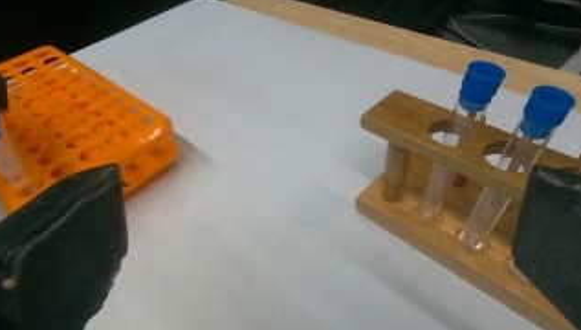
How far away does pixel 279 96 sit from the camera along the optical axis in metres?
0.403

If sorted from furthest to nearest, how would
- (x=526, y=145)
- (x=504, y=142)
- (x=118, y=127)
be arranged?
1. (x=118, y=127)
2. (x=504, y=142)
3. (x=526, y=145)

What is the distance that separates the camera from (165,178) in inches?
12.94

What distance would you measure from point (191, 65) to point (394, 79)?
234mm

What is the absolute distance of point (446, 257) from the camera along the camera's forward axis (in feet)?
0.797

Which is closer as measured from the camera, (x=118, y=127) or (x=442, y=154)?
(x=442, y=154)

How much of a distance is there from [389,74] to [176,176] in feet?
0.783

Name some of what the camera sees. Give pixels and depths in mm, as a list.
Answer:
- wooden rack (440,186): 231 mm

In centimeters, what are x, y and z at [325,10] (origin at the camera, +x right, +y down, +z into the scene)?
(5.2, -23.3, 59.6)

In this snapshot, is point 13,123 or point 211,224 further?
point 13,123

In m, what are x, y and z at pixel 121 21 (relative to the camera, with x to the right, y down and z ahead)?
(-0.508, -0.433, 1.170)

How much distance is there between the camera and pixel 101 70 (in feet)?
1.574

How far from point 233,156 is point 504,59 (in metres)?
0.333

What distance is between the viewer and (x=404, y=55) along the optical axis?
478 millimetres

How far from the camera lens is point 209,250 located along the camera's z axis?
27.3 centimetres

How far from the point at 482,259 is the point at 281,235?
125 millimetres

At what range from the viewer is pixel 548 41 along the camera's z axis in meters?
1.646

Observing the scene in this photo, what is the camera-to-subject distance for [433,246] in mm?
247
